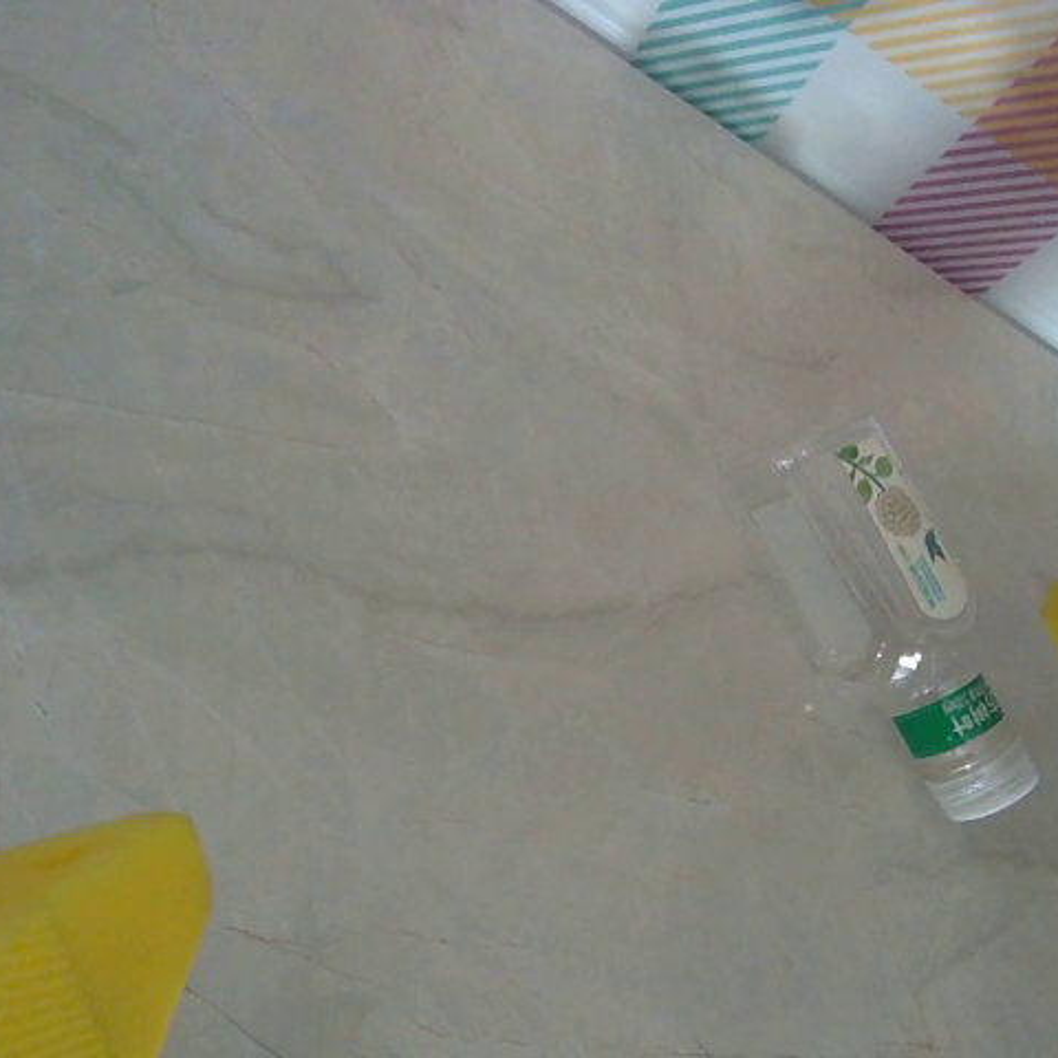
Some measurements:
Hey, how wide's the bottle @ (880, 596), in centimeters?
The bottle @ (880, 596): about 6.9 centimeters.
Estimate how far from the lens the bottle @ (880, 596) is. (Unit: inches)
Its depth is about 13.2 inches.
